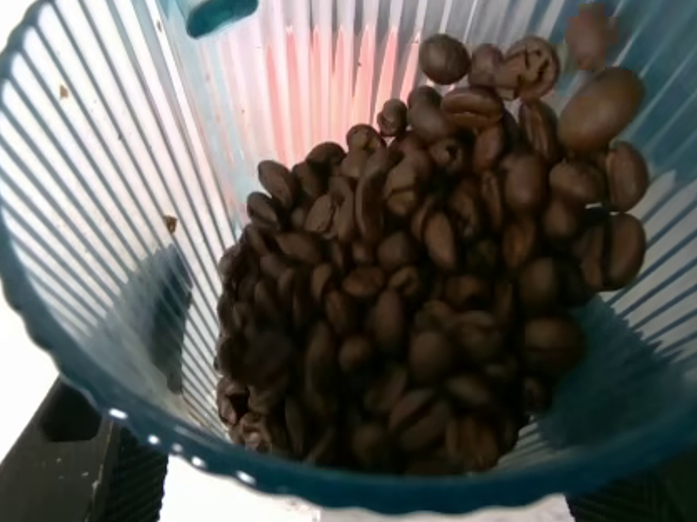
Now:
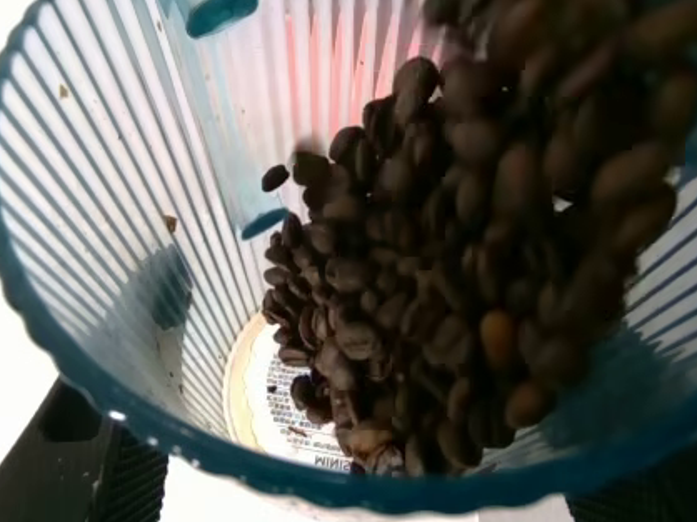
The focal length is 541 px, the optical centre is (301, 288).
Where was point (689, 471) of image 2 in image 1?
on the gripper
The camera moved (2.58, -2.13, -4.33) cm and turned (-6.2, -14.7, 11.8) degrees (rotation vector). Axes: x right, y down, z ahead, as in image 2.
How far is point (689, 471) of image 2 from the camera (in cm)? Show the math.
Match in image 1: it moves with the camera, so can't triangulate
Depth by eye: about 7.4 cm
